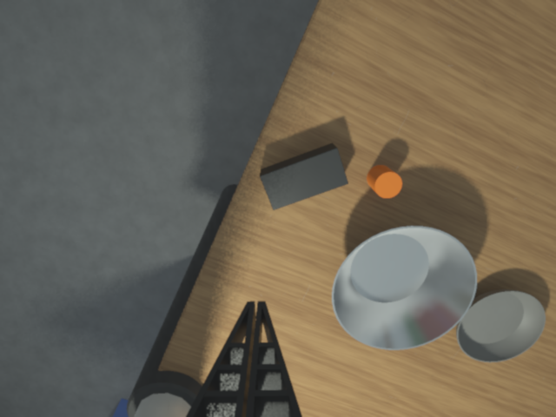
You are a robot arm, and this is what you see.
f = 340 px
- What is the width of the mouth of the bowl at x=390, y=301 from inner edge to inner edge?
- 0.128 metres
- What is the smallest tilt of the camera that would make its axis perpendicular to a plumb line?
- 70°
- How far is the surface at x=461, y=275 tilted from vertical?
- 30°
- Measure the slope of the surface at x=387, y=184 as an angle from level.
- 0°
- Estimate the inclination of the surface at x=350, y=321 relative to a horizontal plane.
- 60°
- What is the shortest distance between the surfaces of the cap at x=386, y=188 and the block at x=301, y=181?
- 0.022 metres
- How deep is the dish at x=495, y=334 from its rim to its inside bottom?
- 0.016 metres
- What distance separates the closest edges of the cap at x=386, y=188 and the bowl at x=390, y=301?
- 0.027 metres
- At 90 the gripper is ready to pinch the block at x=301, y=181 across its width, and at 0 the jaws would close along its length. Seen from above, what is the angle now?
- 19°
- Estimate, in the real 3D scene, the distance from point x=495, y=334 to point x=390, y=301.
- 0.132 metres
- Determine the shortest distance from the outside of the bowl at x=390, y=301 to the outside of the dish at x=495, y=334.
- 0.034 metres
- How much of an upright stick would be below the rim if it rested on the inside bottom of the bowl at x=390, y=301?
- 0.041 metres
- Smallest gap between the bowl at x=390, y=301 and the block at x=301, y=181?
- 0.049 metres
